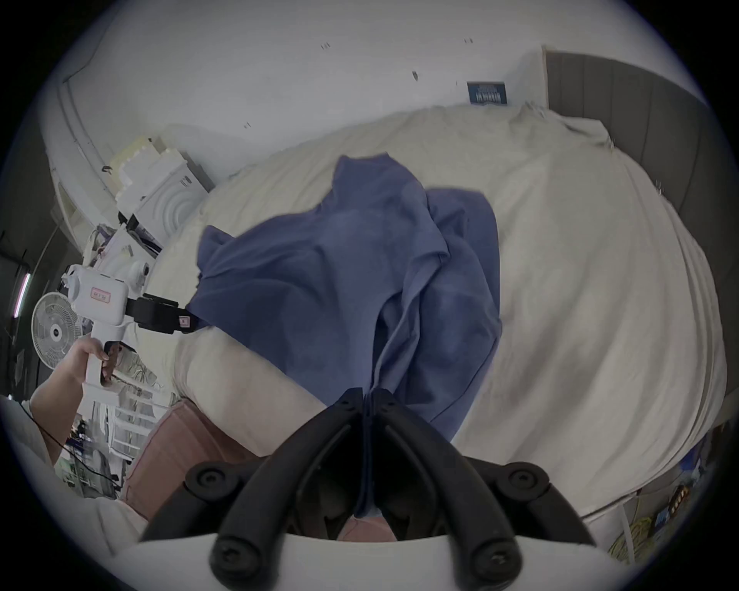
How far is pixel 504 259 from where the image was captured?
211 millimetres

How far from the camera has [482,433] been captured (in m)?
0.137

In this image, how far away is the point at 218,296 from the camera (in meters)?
0.271

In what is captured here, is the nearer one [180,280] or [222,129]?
[180,280]

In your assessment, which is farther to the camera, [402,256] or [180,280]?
[180,280]

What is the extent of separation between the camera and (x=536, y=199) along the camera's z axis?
232 millimetres

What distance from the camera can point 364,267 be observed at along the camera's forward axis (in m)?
0.239

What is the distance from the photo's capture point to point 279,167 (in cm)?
71.2

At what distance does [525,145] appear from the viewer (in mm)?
308

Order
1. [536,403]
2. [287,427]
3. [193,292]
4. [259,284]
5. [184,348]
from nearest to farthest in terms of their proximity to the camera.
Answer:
[536,403] → [287,427] → [259,284] → [184,348] → [193,292]

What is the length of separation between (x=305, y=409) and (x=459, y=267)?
0.209 metres

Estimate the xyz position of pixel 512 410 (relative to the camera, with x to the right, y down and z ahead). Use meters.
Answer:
(0.116, 0.093, 0.137)

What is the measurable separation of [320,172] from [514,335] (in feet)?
1.827

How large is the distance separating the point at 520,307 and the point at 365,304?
154mm

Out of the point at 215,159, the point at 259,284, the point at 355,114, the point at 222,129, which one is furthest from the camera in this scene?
the point at 215,159

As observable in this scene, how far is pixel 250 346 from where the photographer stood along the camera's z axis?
0.820 feet

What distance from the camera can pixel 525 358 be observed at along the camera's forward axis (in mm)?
154

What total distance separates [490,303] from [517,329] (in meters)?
0.038

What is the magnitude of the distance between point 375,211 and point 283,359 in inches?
9.05

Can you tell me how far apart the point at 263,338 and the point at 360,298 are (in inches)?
5.37

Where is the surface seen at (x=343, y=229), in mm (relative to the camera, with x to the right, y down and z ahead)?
(-36, -91, 289)

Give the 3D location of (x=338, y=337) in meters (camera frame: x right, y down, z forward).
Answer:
(-0.030, 0.040, 0.208)

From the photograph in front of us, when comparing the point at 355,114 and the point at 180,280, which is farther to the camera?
the point at 355,114
